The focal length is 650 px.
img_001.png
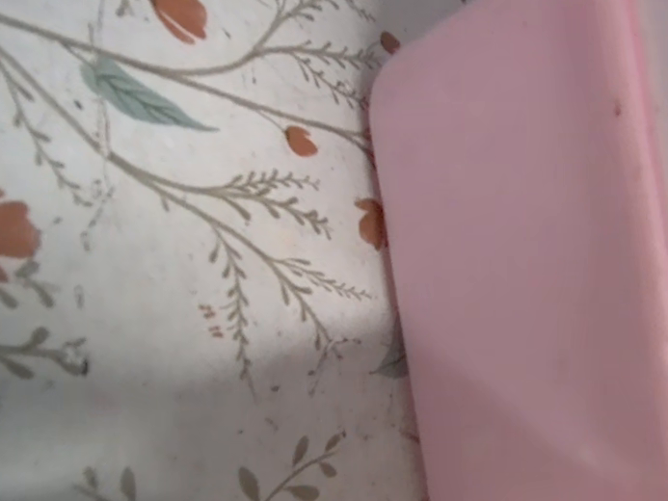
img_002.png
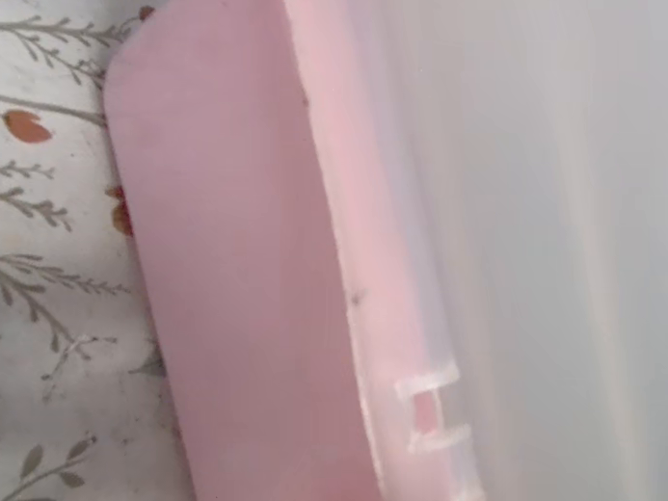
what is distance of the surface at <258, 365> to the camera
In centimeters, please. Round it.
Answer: 13
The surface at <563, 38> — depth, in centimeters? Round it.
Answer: 9
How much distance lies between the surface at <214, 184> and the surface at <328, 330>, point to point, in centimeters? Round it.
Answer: 4
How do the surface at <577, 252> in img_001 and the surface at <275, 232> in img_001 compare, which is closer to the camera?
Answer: surface at <577, 252> in img_001
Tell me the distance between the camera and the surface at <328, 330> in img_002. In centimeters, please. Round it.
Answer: 11
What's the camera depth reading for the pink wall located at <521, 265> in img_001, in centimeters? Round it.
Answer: 12
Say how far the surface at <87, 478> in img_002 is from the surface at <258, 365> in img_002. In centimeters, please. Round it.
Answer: 4
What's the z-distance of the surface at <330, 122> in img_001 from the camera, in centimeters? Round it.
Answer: 16
